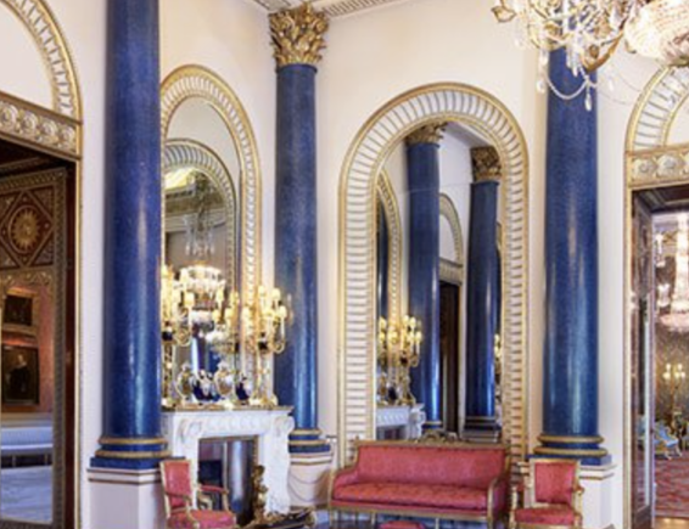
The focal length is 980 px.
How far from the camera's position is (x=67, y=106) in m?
7.79

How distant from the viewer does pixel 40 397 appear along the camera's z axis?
818 cm

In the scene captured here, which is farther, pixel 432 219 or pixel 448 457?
pixel 432 219

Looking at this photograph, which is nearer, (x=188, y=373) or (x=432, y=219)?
(x=188, y=373)

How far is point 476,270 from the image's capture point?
15.0m

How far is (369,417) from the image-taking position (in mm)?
10649

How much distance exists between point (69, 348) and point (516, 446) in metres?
4.26

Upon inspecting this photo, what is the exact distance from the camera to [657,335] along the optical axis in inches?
896

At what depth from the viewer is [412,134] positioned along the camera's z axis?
43.8ft

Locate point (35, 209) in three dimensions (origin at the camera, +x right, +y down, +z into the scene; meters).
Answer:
(-2.59, -0.46, 8.21)

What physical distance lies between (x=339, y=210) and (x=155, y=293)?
3.09 meters

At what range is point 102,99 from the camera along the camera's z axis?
812cm

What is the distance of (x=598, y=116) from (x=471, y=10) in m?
1.86

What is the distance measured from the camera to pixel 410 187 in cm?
1352

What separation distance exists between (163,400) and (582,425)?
3708 millimetres

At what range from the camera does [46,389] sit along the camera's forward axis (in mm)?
8146

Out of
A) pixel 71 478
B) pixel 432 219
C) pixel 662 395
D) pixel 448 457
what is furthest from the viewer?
pixel 662 395

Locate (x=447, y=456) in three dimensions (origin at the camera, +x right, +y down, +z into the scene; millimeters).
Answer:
(985, 1835, 9470)

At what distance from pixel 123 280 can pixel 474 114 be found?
13.4 ft

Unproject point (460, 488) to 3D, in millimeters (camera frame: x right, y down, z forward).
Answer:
(1080, 2075, 9207)

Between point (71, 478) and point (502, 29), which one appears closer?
point (71, 478)

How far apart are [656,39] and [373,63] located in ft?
16.7

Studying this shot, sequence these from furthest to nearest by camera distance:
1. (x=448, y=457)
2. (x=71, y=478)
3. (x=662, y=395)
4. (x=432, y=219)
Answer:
(x=662, y=395) → (x=432, y=219) → (x=448, y=457) → (x=71, y=478)
